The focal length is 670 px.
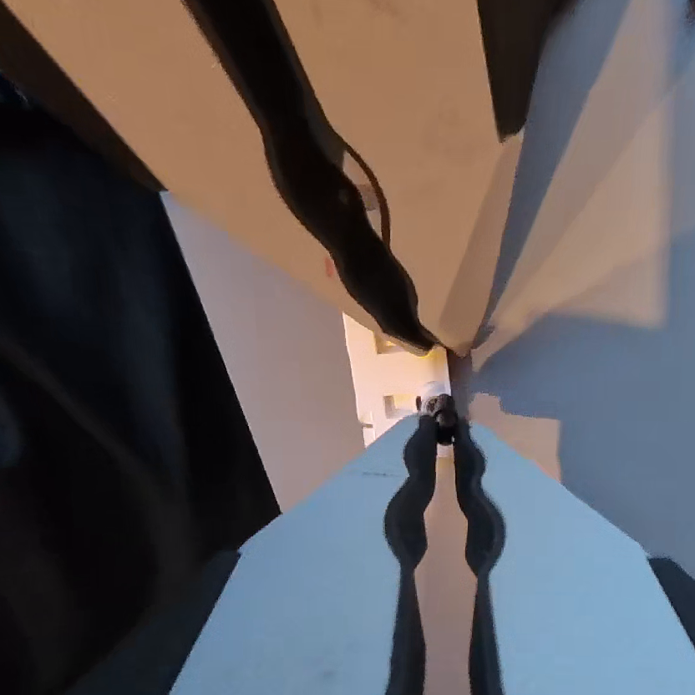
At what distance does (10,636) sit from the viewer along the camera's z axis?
23.6cm

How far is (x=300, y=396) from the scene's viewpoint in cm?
19.5

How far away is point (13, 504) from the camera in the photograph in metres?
0.228

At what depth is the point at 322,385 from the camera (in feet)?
0.621

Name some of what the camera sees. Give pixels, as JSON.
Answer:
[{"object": "small black pin", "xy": [440, 409]}]

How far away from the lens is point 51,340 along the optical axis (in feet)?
0.783

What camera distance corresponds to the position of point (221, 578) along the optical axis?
3.54 inches
